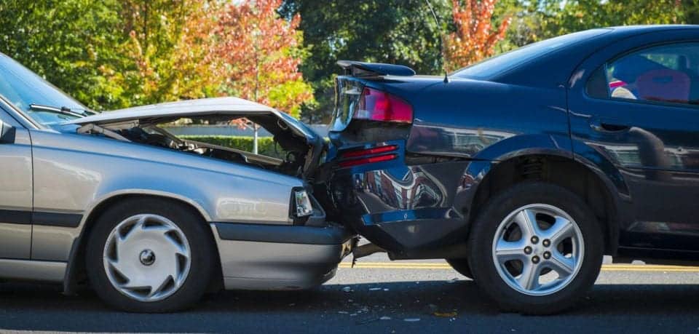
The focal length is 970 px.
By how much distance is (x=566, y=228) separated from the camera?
518cm

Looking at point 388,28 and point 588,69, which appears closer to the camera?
point 588,69

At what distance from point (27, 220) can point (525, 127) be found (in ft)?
8.75

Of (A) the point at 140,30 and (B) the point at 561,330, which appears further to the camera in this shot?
(A) the point at 140,30

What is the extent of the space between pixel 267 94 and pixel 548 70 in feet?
78.8

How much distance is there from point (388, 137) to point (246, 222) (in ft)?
2.88

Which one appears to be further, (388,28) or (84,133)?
(388,28)

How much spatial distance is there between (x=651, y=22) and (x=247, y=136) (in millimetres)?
14212

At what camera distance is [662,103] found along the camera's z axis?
531 centimetres

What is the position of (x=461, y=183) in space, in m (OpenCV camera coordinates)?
(0.59, 0.09, 5.14)

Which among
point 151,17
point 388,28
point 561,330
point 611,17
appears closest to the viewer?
point 561,330

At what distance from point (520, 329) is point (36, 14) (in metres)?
24.8

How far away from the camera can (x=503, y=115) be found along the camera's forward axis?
5141 millimetres

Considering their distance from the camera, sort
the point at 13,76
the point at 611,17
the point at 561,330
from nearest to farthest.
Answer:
the point at 561,330 < the point at 13,76 < the point at 611,17

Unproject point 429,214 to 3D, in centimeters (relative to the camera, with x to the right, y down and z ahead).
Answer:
(42, 25, 516)

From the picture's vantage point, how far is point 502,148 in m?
5.12

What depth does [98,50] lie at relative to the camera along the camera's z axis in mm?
26359

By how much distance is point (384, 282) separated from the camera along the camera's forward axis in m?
6.55

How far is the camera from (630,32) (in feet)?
17.8

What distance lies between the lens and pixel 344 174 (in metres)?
5.31

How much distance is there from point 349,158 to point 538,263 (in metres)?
1.16

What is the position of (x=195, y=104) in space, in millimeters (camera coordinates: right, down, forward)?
(-901, -366, 5699)

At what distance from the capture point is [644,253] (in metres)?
5.30
